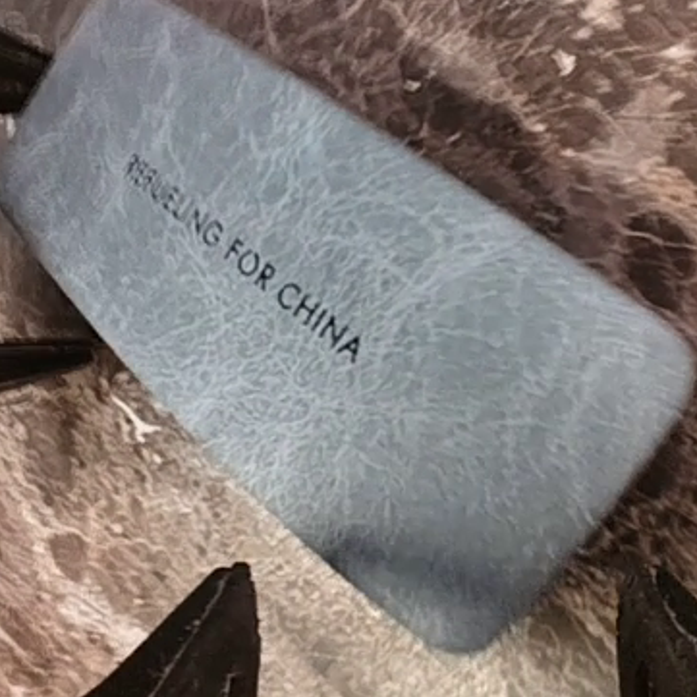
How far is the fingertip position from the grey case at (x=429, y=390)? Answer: Distance is 34 mm.
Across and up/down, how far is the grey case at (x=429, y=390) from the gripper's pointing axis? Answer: You'd move 1 mm left and 26 mm up.
